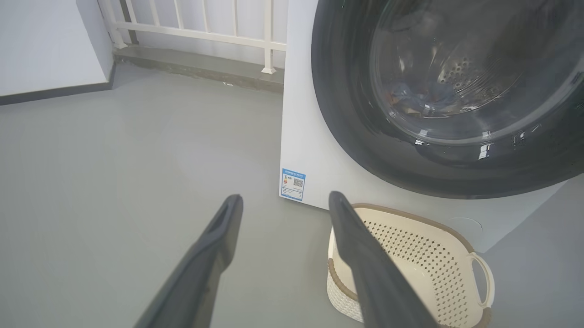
Estimate how far from the lens the clothes located at (420, 98) is. [inches] -> 17.4 inches
distance from the blue label sticker located at (293, 185) to the clothes located at (420, 98) in inches? -> 14.3 inches
From where this photo was taken, how far away is the blue label sticker located at (293, 185) in inches? -> 24.6 inches
What depth would a depth sensor at the camera report for the washing machine door located at (346, 113) in inches? -> 16.5 inches
what is distance between point (72, 222) and the washing machine door located at (346, 113)
[inches] -> 30.1 inches
From the viewpoint of this shot, is point (66, 312) under 9 inches away? Answer yes or no. -> no
